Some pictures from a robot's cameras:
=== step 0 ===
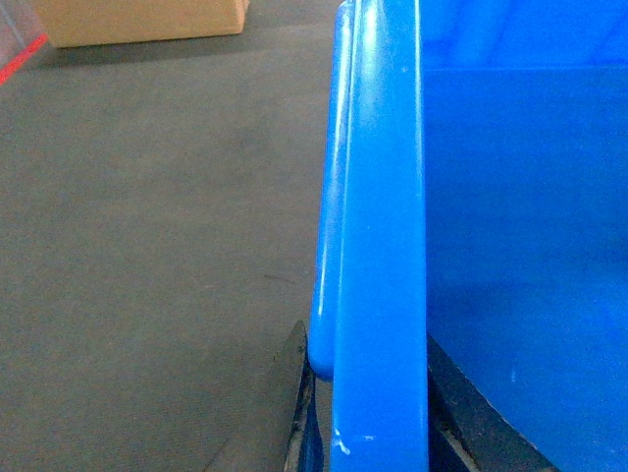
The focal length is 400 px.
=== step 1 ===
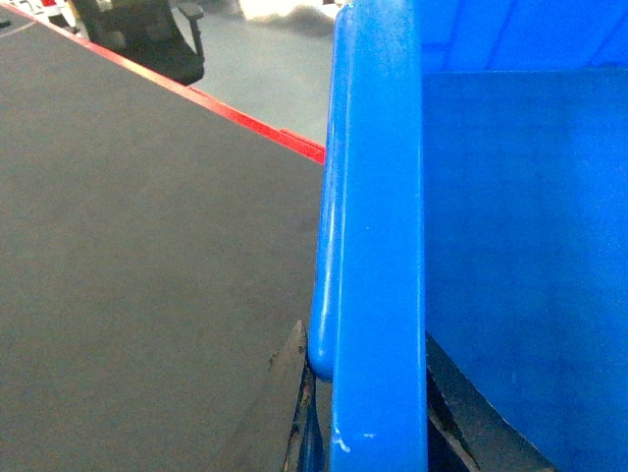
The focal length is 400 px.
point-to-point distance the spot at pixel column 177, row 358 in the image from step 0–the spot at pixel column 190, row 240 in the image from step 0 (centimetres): 15
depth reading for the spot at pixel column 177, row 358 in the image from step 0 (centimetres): 37
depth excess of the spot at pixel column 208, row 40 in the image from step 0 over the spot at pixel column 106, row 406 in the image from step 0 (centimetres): 50
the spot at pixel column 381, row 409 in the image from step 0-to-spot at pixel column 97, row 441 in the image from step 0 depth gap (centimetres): 26
